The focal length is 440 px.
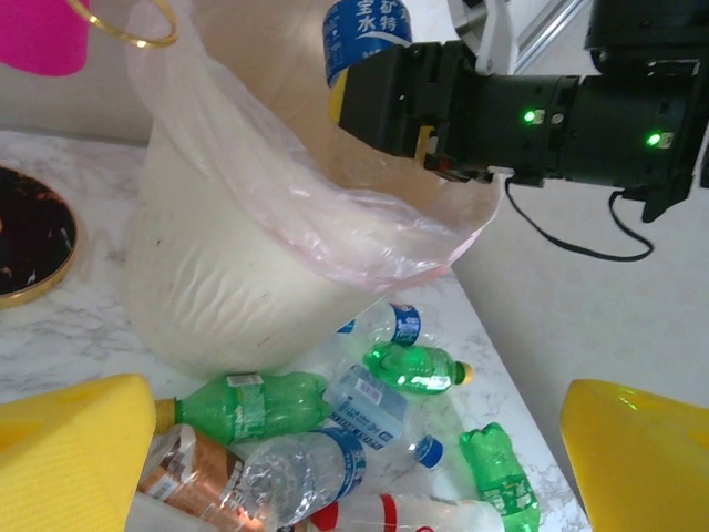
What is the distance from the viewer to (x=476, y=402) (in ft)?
2.063

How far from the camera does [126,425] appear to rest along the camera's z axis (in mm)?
86

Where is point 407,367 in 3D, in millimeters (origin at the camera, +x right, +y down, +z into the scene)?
(65, 124, 521)

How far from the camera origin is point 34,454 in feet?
0.206

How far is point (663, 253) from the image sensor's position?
590 millimetres

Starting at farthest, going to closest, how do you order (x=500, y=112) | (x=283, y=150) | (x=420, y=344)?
(x=420, y=344), (x=500, y=112), (x=283, y=150)

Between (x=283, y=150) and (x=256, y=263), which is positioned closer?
(x=283, y=150)

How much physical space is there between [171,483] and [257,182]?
24.4cm

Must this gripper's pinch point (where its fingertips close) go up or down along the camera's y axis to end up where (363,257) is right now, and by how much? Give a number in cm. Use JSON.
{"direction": "up", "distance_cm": 3.3}

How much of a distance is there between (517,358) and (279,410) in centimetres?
51.0

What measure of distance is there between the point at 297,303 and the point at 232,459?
15.6 cm

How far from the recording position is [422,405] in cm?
57.2

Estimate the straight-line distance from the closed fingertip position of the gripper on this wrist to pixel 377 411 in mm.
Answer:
386

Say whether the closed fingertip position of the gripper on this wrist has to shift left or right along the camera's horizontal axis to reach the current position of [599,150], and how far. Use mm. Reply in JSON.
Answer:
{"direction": "right", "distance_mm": 121}

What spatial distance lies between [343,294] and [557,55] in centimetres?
61.9

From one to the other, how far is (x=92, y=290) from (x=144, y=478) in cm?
19.7

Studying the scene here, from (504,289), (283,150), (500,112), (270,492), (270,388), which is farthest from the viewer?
(504,289)

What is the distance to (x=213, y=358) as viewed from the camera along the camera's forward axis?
38.8 cm

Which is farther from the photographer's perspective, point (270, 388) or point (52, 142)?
point (52, 142)

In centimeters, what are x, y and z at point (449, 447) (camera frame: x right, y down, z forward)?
(12.4, 23.6, 55.6)

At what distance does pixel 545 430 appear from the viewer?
72.6 centimetres

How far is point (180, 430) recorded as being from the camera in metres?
0.341

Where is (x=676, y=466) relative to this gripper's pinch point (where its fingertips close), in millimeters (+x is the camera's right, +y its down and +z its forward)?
(46, 0, -33)

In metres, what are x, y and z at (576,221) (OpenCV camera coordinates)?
(0.350, -0.067, 0.675)

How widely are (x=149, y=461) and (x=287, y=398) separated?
127mm

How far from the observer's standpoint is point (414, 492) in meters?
0.493

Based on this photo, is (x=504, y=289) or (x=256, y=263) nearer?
(x=256, y=263)
